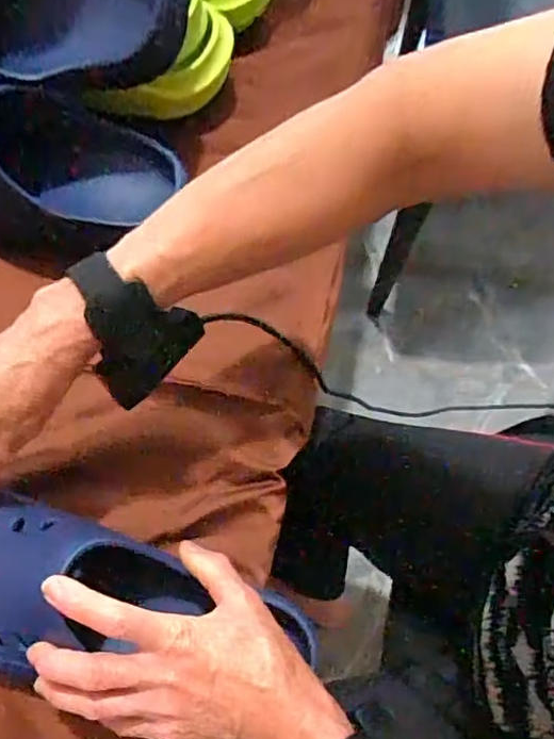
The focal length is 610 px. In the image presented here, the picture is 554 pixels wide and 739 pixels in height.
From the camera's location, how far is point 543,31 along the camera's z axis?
311 mm

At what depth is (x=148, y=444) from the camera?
44.1 cm

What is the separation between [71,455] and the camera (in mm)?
437

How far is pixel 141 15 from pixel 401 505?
0.46 metres

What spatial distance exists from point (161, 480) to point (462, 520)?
0.32 metres

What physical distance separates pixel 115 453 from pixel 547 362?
98.7 cm

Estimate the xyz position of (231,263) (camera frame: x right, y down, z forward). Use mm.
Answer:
(-26, -51, 350)

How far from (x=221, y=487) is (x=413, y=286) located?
84.8 centimetres

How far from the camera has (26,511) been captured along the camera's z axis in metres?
0.37

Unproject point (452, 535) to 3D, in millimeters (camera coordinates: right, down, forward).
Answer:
(173, 171, 592)

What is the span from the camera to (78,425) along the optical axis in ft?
1.46

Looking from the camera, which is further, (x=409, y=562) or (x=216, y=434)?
(x=409, y=562)

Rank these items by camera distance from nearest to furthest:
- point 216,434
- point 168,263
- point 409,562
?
point 168,263 < point 216,434 < point 409,562

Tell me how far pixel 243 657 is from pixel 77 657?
9.1 cm

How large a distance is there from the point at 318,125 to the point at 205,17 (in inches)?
10.68

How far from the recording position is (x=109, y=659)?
11.77 inches

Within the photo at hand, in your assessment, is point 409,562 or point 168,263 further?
point 409,562

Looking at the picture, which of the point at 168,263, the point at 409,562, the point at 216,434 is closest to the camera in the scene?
the point at 168,263

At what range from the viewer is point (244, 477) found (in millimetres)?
432

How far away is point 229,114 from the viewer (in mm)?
586

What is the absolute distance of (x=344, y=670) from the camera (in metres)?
0.92

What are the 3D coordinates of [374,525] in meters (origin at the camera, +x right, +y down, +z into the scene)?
(0.098, 0.167, 0.608)
